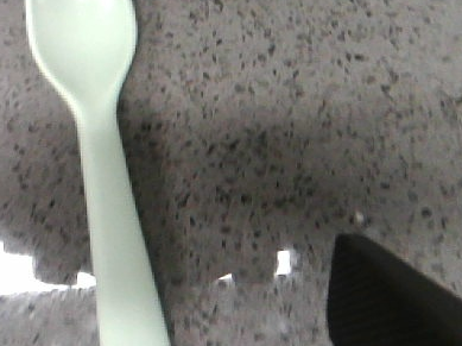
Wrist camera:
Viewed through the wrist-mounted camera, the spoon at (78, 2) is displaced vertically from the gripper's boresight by 4.4 cm up.
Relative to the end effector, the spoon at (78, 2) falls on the left.
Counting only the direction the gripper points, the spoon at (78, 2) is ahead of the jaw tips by 7.4 cm.
